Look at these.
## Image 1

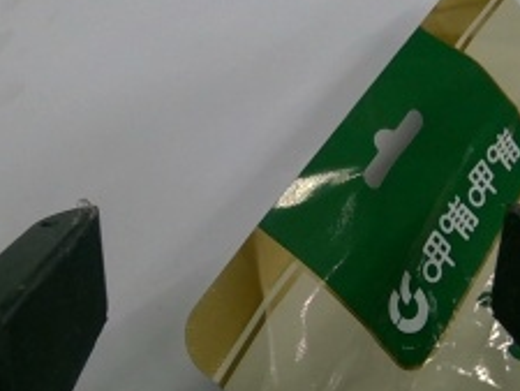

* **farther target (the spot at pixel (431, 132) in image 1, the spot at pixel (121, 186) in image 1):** spot at pixel (121, 186) in image 1
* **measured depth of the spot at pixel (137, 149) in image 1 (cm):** 14.9
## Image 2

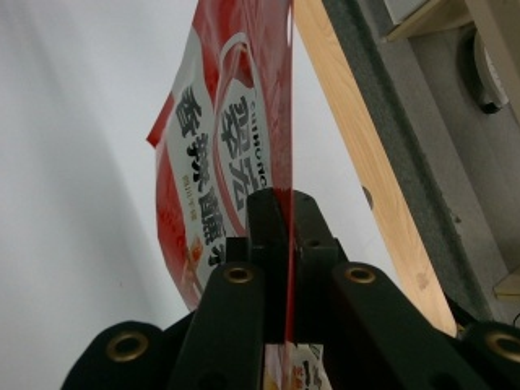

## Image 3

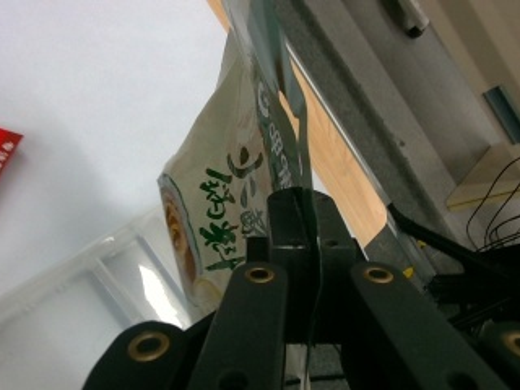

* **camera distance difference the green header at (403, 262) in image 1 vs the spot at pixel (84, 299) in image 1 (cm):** 2.8
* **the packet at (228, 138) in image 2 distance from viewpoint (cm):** 14.4
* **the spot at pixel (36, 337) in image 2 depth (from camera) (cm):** 29.5
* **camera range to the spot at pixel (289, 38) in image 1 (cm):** 16.9
